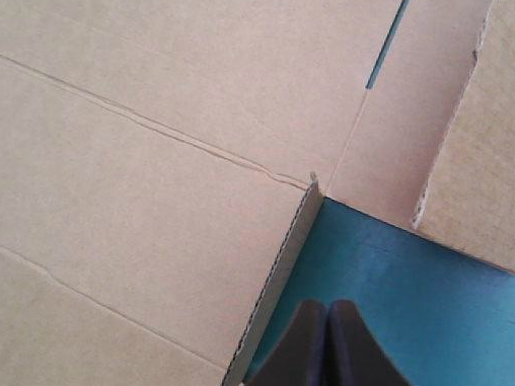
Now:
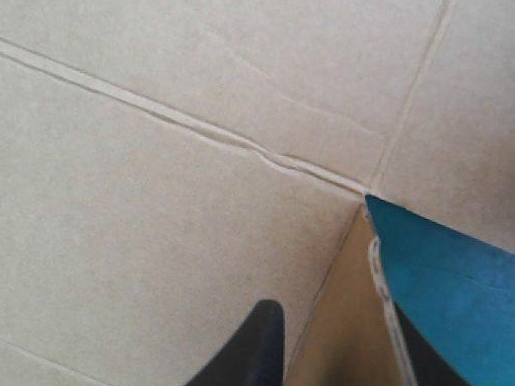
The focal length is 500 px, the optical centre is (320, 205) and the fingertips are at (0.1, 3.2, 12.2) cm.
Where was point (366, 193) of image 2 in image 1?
[324, 195]
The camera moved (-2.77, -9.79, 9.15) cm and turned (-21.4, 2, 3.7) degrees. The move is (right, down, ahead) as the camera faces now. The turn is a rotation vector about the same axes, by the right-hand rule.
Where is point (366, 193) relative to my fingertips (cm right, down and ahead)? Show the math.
In image 1: (324, 195)
Lens distortion: small
With the camera's turn undone = (324, 195) rotated by (21.4, -2, -3.7) degrees = (299, -2)
Parallax in y = -2 - 193 = -195 px
Pixels from centre = -2 - 205 = -207 px
Depth = (focal length · move down - pixels from centre · move ahead) / parallax = (500 · (-9.79) - (-207) · 9.15) / (-195) = (-4895 - (-1894.05)) / (-195) = -3000.95 / (-195) = 15.4 cm
Right of the camera = (x - centre x) · depth / focal length = (366 - 320) · 15.4 / 500 = 1.4 cm
Down from the camera = (y - centre y) · depth / focal length = (193 - 205) · 15.4 / 500 = -0.4 cm
Offset = (right, down, depth) - fingertips = (1.4, -0.4, 15.4) - (0.1, 3.2, 12.2) = (1.3, -3.6, 3.2) cm
If I closed now, would that point be between the fingertips? no
